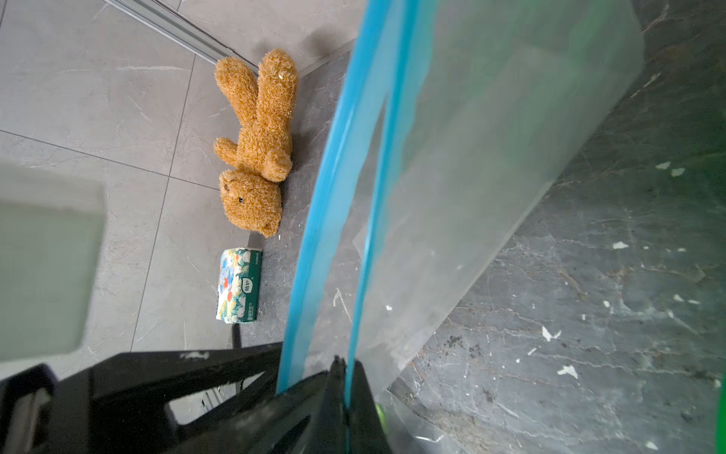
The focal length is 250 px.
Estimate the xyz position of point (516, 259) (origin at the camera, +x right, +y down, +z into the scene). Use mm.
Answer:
(143, 26, 216)

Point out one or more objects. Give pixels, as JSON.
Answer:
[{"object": "empty zip-top bag", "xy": [492, 156]}]

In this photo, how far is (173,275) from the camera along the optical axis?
58.8 centimetres

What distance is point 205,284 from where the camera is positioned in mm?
635

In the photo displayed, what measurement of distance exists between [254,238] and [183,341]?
29.4 cm

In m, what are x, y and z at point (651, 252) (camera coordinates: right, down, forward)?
(0.196, 0.015, 0.164)

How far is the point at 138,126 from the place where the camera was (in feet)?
1.700

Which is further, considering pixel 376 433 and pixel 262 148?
pixel 262 148

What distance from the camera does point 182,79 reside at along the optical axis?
558 mm

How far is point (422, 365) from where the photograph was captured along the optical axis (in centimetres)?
26.1

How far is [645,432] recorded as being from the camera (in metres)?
0.156

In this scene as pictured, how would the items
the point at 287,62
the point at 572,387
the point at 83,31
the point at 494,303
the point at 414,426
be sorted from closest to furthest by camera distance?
the point at 572,387
the point at 494,303
the point at 414,426
the point at 287,62
the point at 83,31

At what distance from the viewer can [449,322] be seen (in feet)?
0.816

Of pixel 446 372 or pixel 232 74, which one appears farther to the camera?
pixel 232 74

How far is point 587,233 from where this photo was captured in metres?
0.187

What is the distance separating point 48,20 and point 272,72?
1.313ft

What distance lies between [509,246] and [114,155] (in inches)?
26.77

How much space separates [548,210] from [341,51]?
16.53 inches
